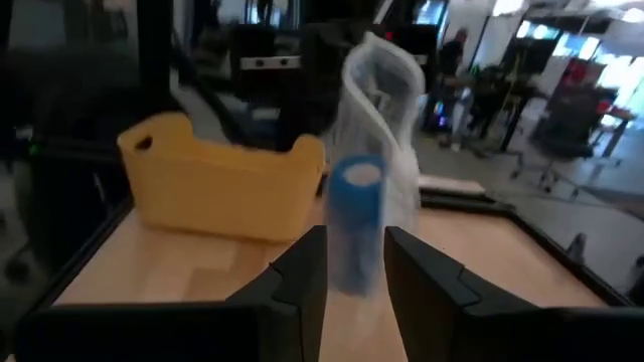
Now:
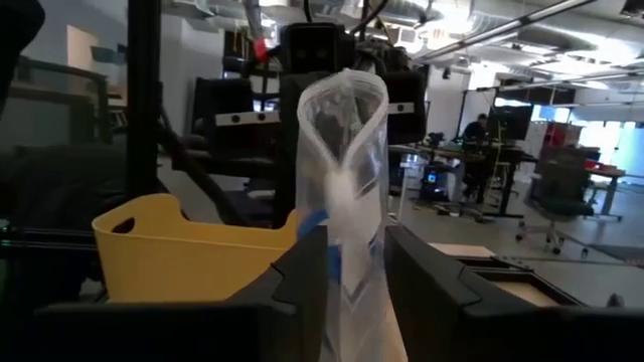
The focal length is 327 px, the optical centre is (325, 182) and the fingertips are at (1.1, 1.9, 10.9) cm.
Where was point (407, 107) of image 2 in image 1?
[421, 59]
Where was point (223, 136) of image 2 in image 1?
[248, 78]
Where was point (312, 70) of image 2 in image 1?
[333, 17]
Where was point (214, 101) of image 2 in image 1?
[233, 39]
